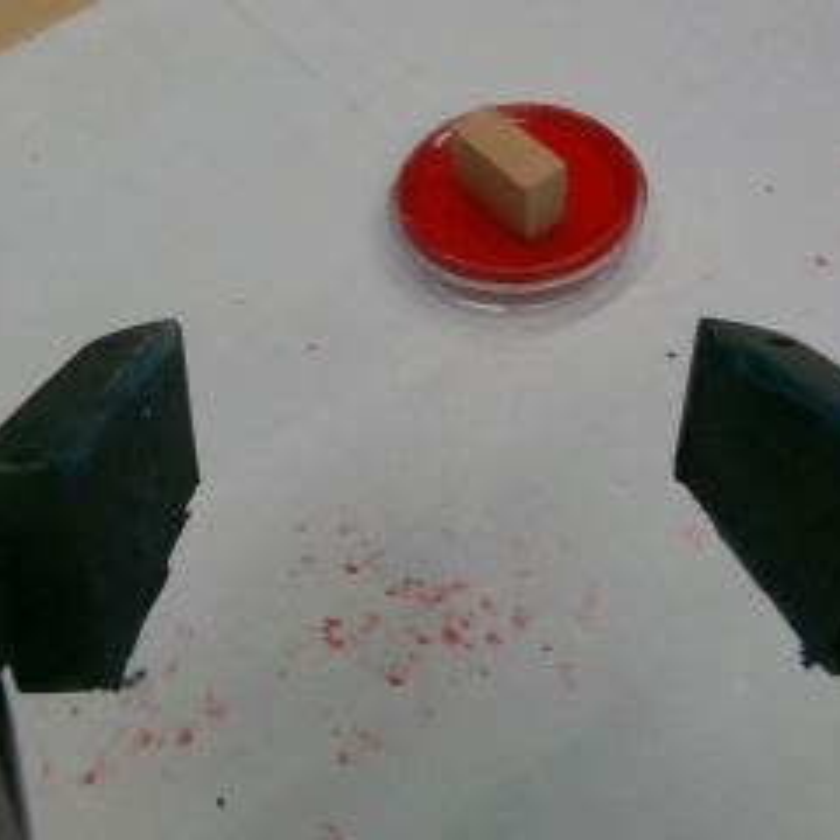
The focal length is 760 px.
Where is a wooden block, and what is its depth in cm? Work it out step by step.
Pixel: (509, 169)
Edge pixels: (453, 129), (562, 216)
Apparent size = sqrt((562 - 453)**2 + (216 - 129)**2) = 139 px
Physical size ~ 4.1 cm
Depth = focal length * physical size / apparent size = 760 * 4.1 / 139 = 22.4 cm
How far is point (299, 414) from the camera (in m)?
0.22
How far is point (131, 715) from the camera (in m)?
0.19
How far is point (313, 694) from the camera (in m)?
0.18
